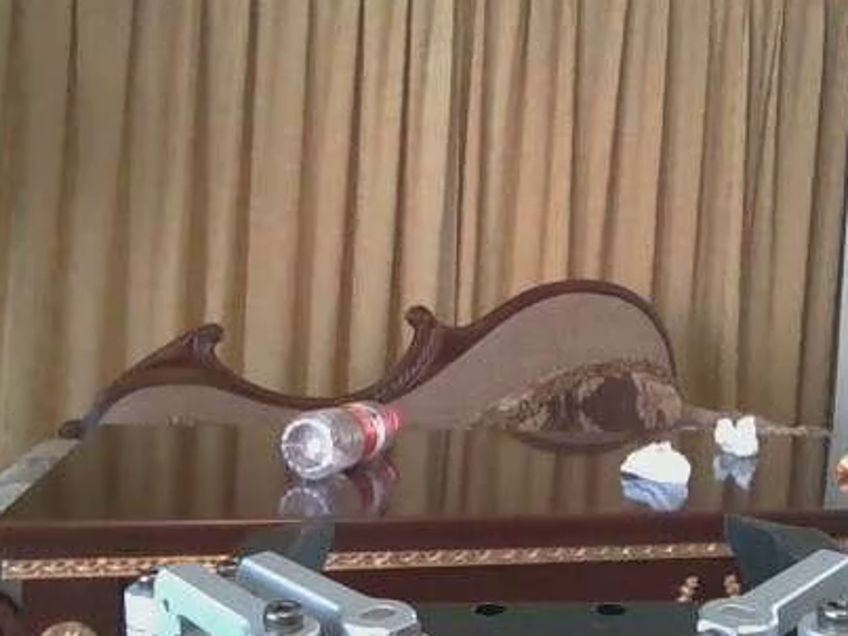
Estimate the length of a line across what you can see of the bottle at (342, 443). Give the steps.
Real size ≈ 5.4 cm
Edge pixels: (334, 410), (348, 465)
Size in the image = sqrt((348 - 334)^2 + (465 - 410)^2) = 57 px
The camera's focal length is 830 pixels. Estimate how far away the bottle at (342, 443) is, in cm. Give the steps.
Distance = focal length * real size / size in the image = 830 * 5.4 / 57 = 78.6 cm
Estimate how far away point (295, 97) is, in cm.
269.0
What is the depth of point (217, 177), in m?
2.63
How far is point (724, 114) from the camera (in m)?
3.20
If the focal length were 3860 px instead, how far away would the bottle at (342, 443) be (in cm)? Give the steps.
Distance = focal length * real size / size in the image = 3860 * 5.4 / 57 = 365.7 cm
